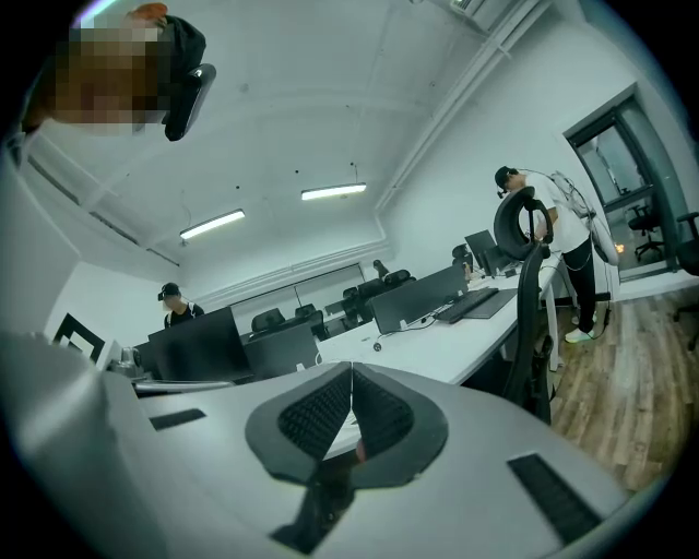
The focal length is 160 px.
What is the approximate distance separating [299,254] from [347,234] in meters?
1.237

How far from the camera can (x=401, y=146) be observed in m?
2.608

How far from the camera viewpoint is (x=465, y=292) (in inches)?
44.35

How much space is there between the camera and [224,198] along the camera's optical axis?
240.0cm

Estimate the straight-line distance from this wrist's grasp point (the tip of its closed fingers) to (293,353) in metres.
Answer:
0.850

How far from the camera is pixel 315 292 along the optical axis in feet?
13.541

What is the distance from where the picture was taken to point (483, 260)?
129.6 cm

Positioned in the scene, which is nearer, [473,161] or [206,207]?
[473,161]

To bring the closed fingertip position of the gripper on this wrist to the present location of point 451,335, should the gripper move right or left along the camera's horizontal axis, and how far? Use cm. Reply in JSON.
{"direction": "right", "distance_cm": 43.2}

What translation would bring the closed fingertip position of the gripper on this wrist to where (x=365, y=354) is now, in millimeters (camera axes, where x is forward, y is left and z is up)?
(705, -72, -336)

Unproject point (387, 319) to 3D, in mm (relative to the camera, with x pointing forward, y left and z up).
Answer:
(962, -206, -240)

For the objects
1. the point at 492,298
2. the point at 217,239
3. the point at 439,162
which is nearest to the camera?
the point at 492,298

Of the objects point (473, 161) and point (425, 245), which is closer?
point (473, 161)

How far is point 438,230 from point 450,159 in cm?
122.8

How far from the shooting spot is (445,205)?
244.2 cm

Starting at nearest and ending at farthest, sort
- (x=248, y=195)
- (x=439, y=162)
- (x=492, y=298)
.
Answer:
(x=492, y=298)
(x=439, y=162)
(x=248, y=195)

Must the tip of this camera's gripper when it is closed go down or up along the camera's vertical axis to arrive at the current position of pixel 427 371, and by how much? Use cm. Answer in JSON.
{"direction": "down", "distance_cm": 24.2}

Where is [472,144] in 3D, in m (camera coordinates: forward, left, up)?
(1.595, -1.657, 1.871)

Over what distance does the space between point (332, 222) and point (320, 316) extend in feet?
7.563

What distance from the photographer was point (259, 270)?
10.655 ft

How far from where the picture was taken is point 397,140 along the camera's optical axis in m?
2.447

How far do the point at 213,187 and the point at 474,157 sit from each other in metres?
4.091

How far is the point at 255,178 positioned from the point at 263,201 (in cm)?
56.7

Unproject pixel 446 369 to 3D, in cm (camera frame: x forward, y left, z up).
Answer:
(42.6, -28.4, -27.5)

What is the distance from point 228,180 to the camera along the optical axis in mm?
2150

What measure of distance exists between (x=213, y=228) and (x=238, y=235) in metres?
0.631

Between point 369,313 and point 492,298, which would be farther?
point 369,313
